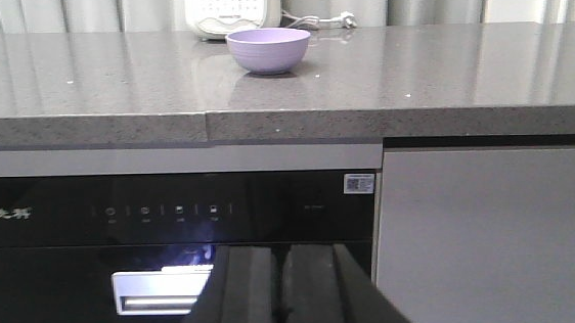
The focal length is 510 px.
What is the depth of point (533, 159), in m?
0.654
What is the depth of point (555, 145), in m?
0.655
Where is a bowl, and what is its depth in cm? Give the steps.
Position in the image: (265, 51)
Opposite edges: (229, 51), (305, 51)
Span in pixels = 305 − 229 = 76 px
Real span ≈ 11.7 cm
Depth = focal length × real span / span in pixels = 510 × 11.7 / 76 = 78.5 cm
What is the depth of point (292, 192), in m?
0.691
